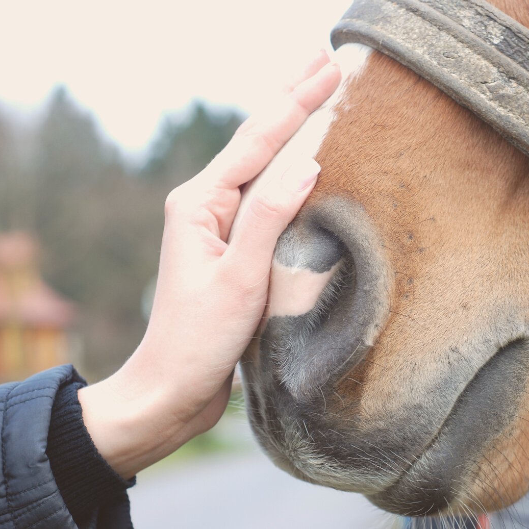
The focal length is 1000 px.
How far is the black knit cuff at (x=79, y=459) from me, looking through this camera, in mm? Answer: 470 millimeters
